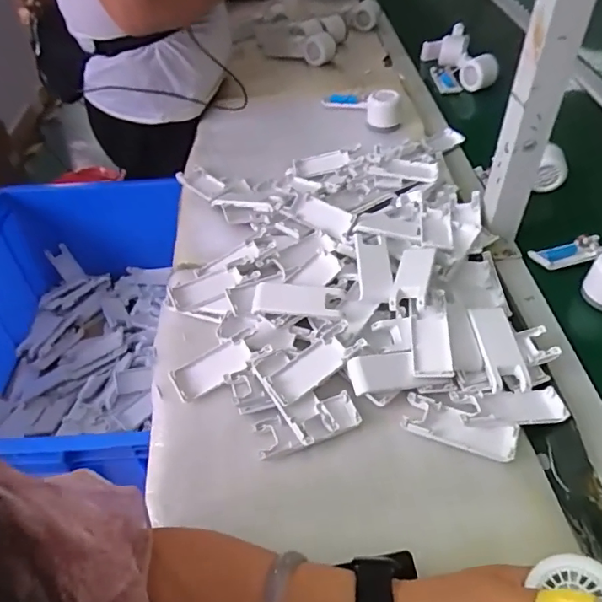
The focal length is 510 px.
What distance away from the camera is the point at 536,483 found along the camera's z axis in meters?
0.46

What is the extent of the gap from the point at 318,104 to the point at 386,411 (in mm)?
668

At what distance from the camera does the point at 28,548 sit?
307 mm

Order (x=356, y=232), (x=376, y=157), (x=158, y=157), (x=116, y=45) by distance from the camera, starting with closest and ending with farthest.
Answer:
(x=356, y=232) < (x=376, y=157) < (x=116, y=45) < (x=158, y=157)

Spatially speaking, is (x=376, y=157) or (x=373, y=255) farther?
(x=376, y=157)

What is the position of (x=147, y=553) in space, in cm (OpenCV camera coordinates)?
(-10.2, 16.8, 33.9)

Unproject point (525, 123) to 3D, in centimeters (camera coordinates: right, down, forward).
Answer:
(24.8, -19.6, 56.2)

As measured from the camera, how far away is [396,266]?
1.976 ft

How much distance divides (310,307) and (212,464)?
188 millimetres

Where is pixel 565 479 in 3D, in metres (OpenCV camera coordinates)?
(0.237, 0.160, 0.457)

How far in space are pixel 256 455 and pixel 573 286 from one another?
436 millimetres

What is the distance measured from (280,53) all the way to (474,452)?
978mm

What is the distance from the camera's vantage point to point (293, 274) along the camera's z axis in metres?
0.59

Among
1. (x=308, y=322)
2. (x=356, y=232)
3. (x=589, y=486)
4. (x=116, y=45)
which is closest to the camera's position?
(x=589, y=486)

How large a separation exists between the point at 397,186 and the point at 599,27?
3.404ft

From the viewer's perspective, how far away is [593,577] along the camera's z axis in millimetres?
295

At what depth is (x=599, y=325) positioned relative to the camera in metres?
0.61

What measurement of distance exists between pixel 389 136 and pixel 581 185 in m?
0.31

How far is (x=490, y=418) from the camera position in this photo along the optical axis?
0.48 m

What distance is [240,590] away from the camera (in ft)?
1.17

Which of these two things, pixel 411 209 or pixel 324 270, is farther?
pixel 411 209

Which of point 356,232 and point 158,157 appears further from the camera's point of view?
point 158,157

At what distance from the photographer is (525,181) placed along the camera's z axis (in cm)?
61.2
